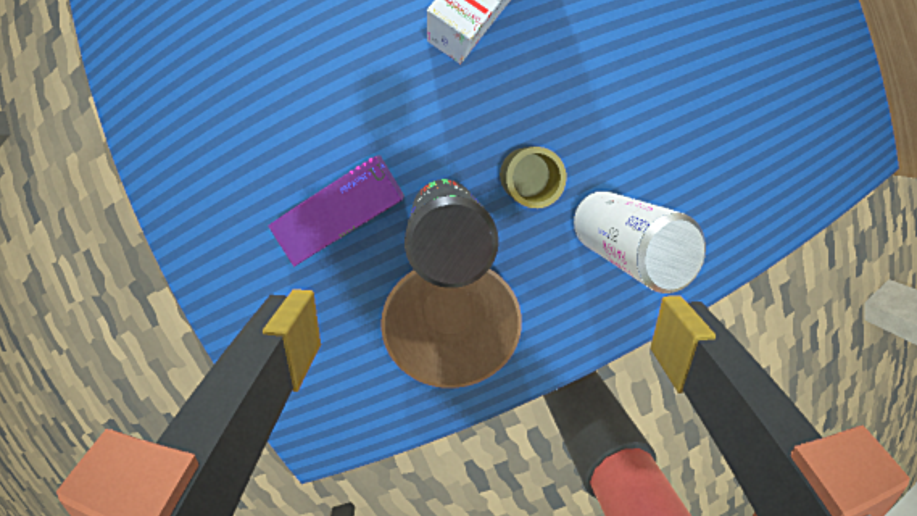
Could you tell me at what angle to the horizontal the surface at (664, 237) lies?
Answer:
1 degree.
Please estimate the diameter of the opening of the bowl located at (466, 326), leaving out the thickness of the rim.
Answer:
10.8 cm.
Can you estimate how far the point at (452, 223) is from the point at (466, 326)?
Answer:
17.7 cm.
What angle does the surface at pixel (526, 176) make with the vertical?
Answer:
90 degrees.
